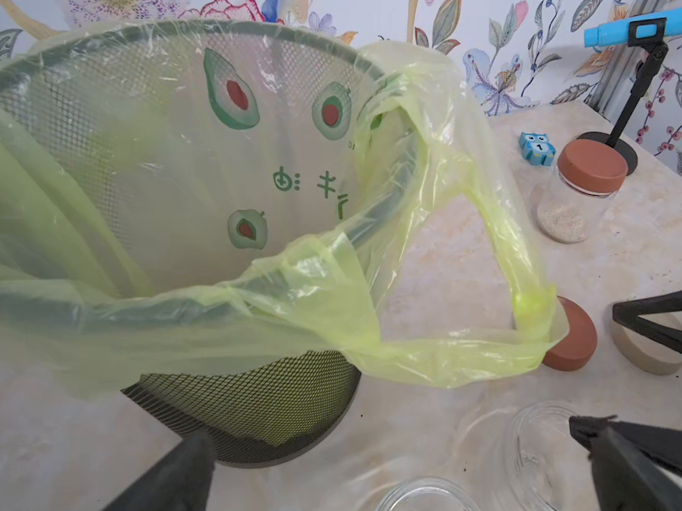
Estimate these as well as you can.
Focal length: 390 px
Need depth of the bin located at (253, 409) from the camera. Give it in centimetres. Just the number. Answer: 27.1
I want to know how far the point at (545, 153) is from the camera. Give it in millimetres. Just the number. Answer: 612
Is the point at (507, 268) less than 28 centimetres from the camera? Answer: yes
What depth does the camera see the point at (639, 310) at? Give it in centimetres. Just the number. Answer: 23.1
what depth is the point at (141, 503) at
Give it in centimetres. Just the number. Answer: 7.9
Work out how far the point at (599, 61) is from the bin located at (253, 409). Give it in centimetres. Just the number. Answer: 88.2
